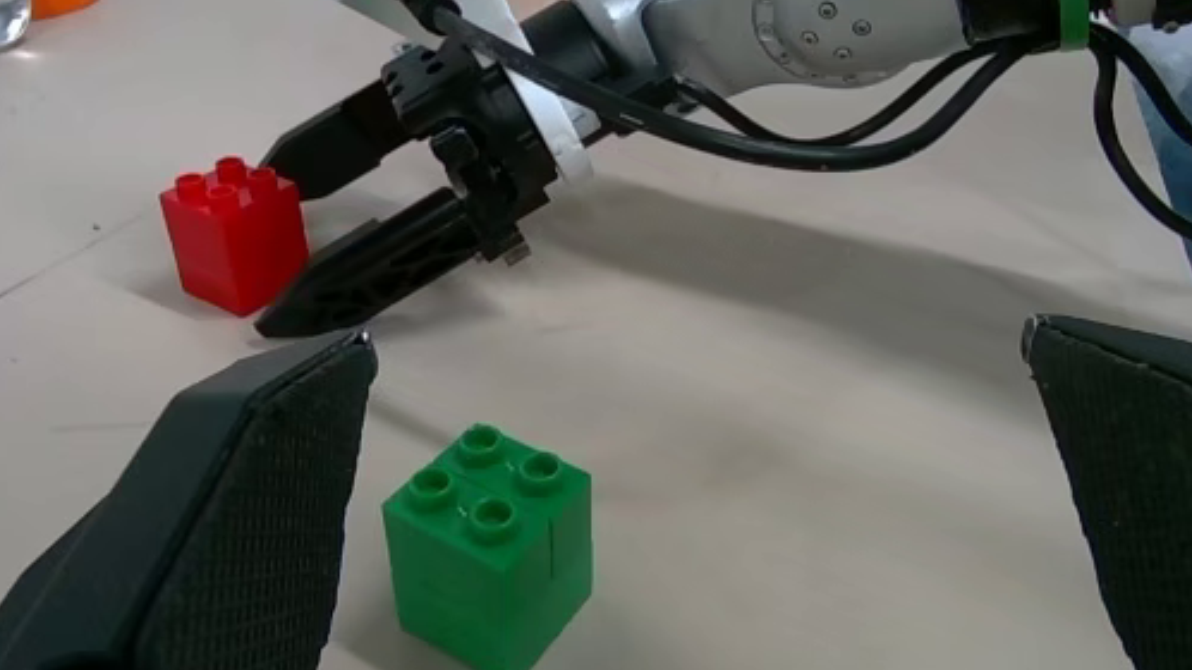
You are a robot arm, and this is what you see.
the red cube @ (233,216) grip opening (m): 0.041
